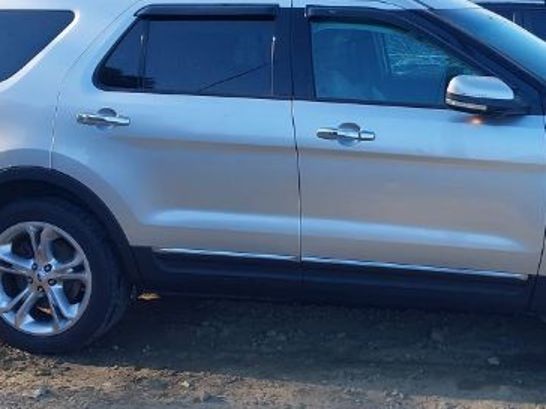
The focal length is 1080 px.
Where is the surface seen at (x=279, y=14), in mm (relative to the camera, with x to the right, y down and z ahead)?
(32, -959, 5403)

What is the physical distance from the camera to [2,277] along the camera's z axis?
5.76 meters

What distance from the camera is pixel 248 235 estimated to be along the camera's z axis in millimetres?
5310

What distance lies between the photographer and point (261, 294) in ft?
17.6

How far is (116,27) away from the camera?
564 centimetres

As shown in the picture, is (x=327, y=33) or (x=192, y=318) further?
(x=192, y=318)

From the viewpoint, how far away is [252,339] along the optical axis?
5.97 m

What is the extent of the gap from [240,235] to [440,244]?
0.99m

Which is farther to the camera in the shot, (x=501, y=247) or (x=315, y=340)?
(x=315, y=340)

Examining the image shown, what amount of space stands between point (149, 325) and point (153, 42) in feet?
5.41

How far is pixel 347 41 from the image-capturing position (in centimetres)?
529

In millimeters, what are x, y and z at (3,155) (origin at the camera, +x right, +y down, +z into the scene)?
(-1350, -257, 5617)

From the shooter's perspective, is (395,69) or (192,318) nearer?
(395,69)

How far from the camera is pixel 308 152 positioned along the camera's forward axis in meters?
5.15

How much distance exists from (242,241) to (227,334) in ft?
2.98

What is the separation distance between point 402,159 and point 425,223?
32 cm

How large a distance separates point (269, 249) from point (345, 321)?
1082 millimetres

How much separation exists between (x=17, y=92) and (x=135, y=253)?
3.45 ft

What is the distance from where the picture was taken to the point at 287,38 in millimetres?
5355

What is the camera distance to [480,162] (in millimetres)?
4900

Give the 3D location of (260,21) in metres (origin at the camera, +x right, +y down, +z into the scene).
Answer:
(-0.07, -0.92, 5.43)
